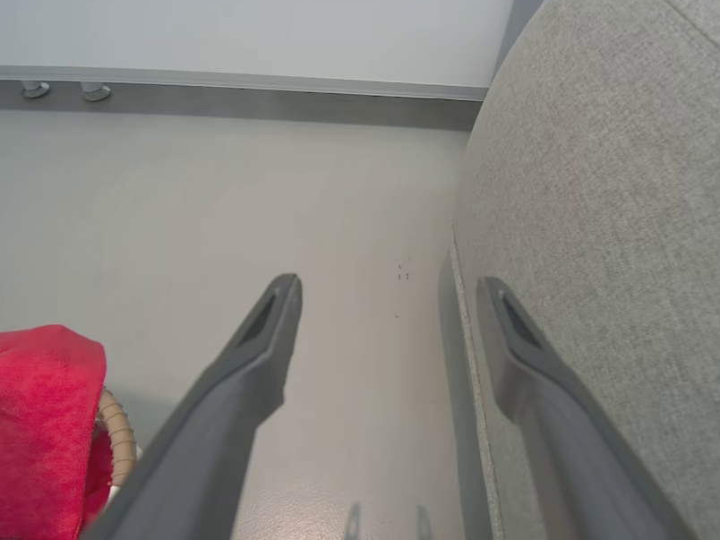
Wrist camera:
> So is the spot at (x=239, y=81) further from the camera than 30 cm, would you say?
Yep
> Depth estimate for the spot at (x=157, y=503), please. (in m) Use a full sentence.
The z-distance from the camera to the spot at (x=157, y=503) is 0.058 m.
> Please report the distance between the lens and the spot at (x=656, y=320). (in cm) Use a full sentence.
From the lens, the spot at (x=656, y=320) is about 13.3 cm away.
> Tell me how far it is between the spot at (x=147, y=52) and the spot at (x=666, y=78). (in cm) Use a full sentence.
Taking depth into account, the spot at (x=147, y=52) and the spot at (x=666, y=78) are 56.5 cm apart.
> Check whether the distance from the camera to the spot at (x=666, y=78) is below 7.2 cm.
Nope
